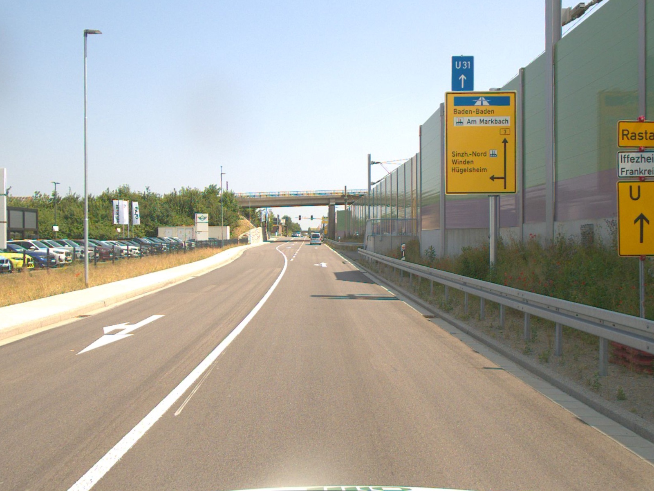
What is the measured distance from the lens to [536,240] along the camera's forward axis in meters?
18.6

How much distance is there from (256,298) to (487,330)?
25.7 feet

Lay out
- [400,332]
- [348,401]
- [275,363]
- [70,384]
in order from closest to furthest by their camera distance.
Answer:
[348,401], [70,384], [275,363], [400,332]

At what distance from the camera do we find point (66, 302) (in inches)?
656

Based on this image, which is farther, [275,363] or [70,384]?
[275,363]

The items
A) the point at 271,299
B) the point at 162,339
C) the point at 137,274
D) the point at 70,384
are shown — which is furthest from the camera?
the point at 137,274

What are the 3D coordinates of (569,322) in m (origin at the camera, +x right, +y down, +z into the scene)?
(3.11, 0.94, 8.49)

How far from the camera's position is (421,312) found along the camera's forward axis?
15.0 meters

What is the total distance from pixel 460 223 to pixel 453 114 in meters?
7.63

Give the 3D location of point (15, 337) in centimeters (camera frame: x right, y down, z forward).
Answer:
(-548, 154, 1160)

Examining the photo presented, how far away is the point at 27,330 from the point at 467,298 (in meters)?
8.78

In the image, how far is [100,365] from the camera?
8505 millimetres

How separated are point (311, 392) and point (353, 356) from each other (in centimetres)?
232

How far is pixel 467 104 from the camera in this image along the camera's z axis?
17480 millimetres

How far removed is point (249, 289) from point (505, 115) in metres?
9.20

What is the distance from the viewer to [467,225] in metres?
24.3

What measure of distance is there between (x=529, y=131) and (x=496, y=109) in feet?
9.55

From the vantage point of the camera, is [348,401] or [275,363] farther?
[275,363]

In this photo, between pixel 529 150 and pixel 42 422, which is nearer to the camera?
pixel 42 422

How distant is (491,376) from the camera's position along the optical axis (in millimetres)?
7943

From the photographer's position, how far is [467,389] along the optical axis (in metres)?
7.26

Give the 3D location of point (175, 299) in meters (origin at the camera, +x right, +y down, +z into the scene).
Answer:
(-4.22, 1.43, 18.42)

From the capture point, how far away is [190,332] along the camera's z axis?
11.6 m
